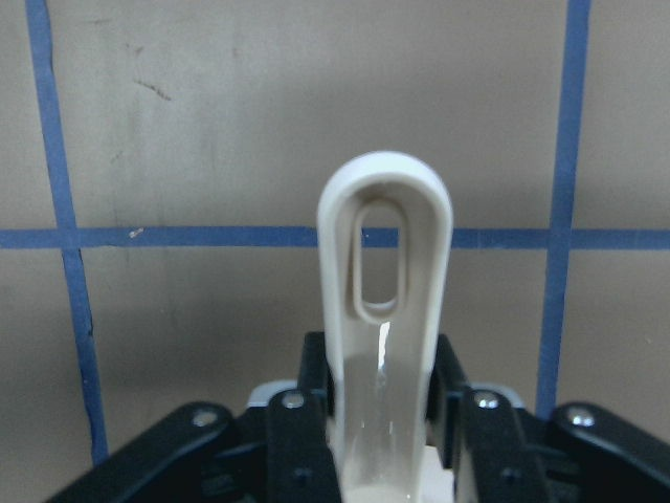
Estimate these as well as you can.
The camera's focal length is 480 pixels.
(1) the camera and point (67, 474) more than 10 cm apart?
Solution: yes
(2) Depth order question: does point (166, 197) come after point (411, 160) going away from the camera?
Solution: yes
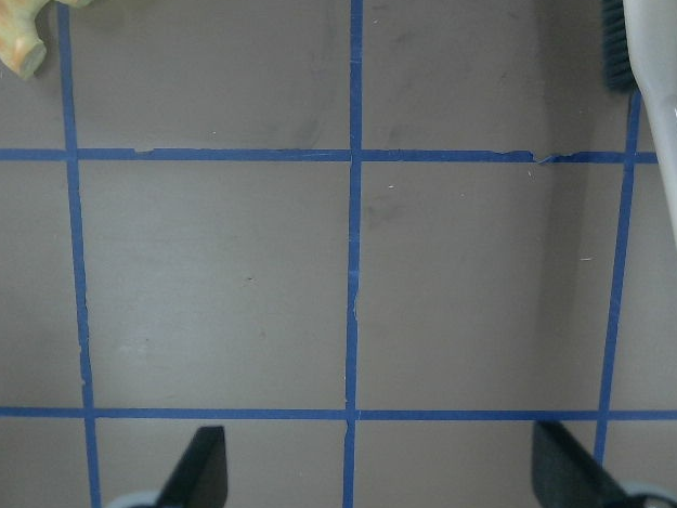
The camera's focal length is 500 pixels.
(3) the camera and point (344, 236) more than 100 cm apart?
Solution: no
